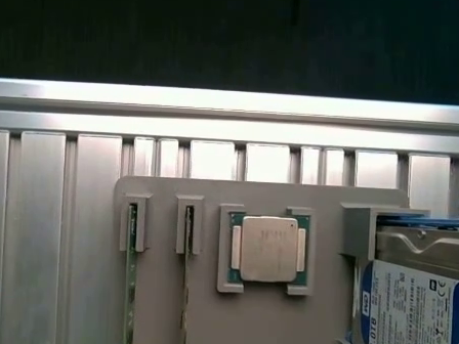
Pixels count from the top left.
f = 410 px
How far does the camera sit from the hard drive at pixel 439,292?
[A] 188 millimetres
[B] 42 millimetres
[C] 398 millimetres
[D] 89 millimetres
[A] 188 millimetres
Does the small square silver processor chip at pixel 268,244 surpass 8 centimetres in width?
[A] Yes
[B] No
[B] No
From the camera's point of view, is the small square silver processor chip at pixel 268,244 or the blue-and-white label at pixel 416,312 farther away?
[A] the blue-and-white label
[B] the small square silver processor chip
[B] the small square silver processor chip
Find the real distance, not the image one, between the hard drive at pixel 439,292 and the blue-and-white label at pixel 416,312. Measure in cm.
2.1 centimetres
